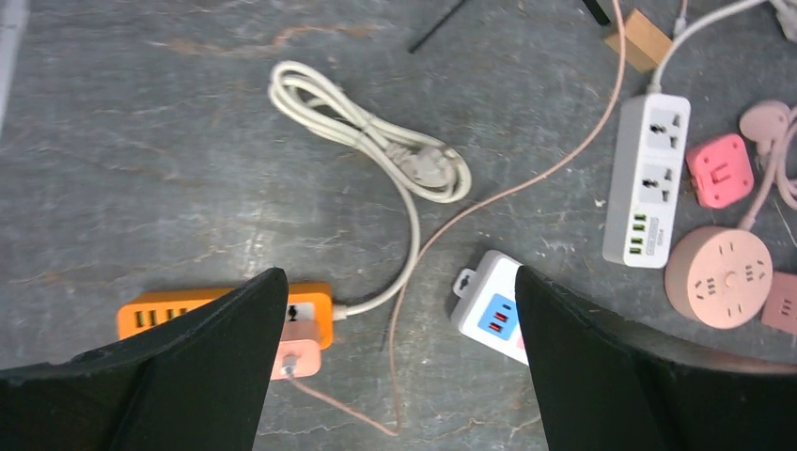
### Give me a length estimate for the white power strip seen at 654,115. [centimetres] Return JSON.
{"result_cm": 15.6}

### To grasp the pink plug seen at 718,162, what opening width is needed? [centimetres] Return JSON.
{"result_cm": 6.2}

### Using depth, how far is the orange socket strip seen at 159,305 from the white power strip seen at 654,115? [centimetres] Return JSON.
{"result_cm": 44.4}

